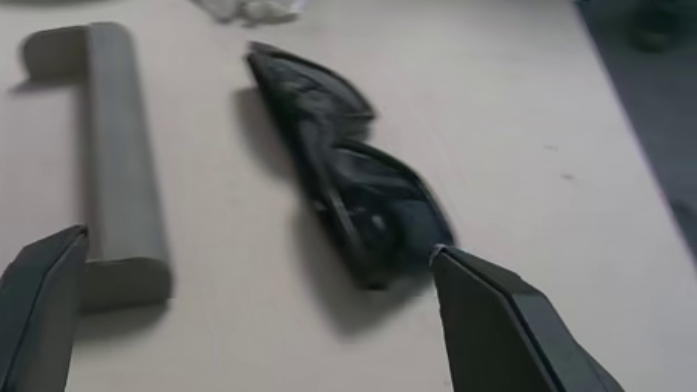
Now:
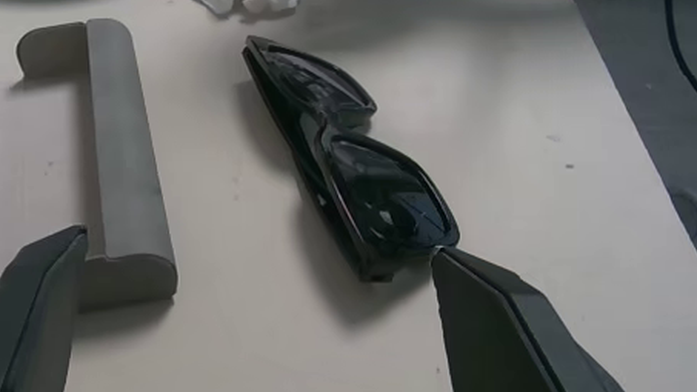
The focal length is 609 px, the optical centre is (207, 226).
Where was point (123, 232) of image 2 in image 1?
[122, 236]
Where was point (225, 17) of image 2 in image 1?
[227, 22]
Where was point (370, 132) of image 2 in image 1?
[369, 140]
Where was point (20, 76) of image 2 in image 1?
[23, 78]
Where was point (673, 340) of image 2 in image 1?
[668, 352]
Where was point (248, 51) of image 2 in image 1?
[249, 57]
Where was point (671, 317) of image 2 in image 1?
[667, 328]
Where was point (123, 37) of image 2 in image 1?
[125, 41]
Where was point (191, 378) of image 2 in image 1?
[187, 383]
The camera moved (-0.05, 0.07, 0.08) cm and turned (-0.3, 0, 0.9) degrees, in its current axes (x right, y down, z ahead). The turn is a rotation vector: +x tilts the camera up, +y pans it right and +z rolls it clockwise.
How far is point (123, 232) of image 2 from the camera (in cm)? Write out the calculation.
In image 1: (122, 236)
Lens distortion: small
With the camera's turn undone = (122, 236) rotated by (0.3, 0, -0.9) degrees = (122, 234)
Disparity in y = 234 − 232 = 2 px, too small to triangulate
Depth by eye ≈ 20.4 cm
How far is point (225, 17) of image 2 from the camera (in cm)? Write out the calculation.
In image 1: (227, 22)
Lens distortion: small
With the camera's turn undone = (227, 22) rotated by (0.3, 0, -0.9) degrees = (224, 18)
Disparity in x = 224 − 225 = -1 px, too small to triangulate
Depth by eye ≈ 35.0 cm
